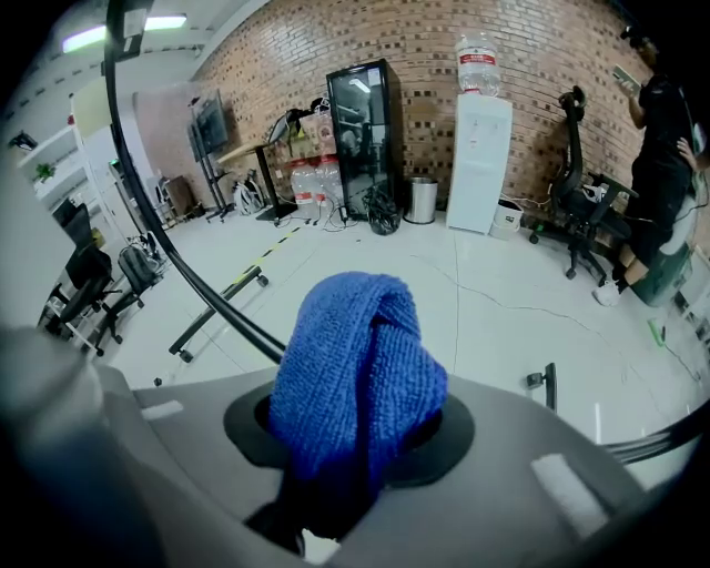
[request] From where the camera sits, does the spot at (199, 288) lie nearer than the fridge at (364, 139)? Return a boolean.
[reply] True
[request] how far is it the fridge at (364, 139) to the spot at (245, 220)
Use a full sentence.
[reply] The segment joining the fridge at (364, 139) and the spot at (245, 220) has a length of 1.615 metres.
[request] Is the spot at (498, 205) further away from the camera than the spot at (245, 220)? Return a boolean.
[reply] False
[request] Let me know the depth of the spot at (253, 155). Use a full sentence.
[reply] Looking through the camera, the spot at (253, 155) is about 1.629 metres away.
